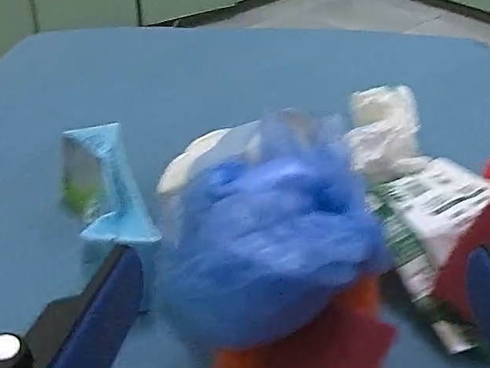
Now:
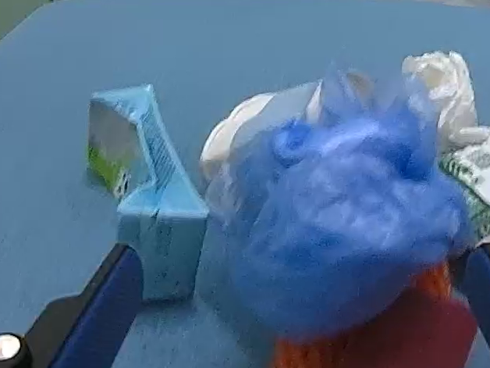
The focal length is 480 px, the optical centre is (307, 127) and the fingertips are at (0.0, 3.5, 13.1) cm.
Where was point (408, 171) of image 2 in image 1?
[324, 204]
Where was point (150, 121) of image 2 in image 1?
[115, 155]
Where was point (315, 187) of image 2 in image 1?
[235, 219]
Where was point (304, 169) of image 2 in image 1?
[229, 203]
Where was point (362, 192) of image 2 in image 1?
[275, 224]
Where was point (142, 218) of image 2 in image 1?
[102, 244]
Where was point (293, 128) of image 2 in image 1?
[228, 166]
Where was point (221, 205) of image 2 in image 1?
[172, 231]
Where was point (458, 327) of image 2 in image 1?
[372, 340]
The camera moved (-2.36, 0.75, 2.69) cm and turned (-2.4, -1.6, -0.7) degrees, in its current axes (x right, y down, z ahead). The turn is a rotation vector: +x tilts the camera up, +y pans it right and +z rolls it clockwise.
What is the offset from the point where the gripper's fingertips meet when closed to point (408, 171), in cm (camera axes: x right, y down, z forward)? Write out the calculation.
In image 1: (324, 204)
Lens distortion: small
Without the rotation = (324, 204) rotated by (2.4, 1.6, 0.7) degrees = (336, 184)
Shift in x = 336 - 408 = -72 px
Pixels from centre = 336 - 307 = 29 px
Depth = (focal length * move right - pixels from centre * move ahead) / shift = (480 * (-2.36) - 29 * 2.69) / (-72) = (-1132.8 - 78.01) / (-72) = -1210.81 / (-72) = 16.8 cm
Right of the camera = (x - centre x) * depth / focal length = (408 - 307) * 16.8 / 480 = 3.5 cm
Down from the camera = (y - centre y) * depth / focal length = (171 - 127) * 16.8 / 480 = 1.5 cm
From the fingertips = (right, down, depth) - fingertips = (3.5, 1.5, 16.8) - (0.0, 3.5, 13.1) = (3.5, -2.0, 3.7) cm
Would the fingertips close on that exact spot? no
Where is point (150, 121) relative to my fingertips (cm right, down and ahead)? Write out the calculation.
In image 1: (115, 155)
Lens distortion: too large to triangulate
Estimated depth ~ 23.6 cm
Right of the camera ~ -8.0 cm
Down from the camera ~ -0.3 cm
From the fingertips = (right, down, depth) - fingertips = (-8.0, -0.3, 23.6) - (0.0, 3.5, 13.1) = (-8.0, -3.8, 10.5) cm
Would the fingertips close on that exact spot? no
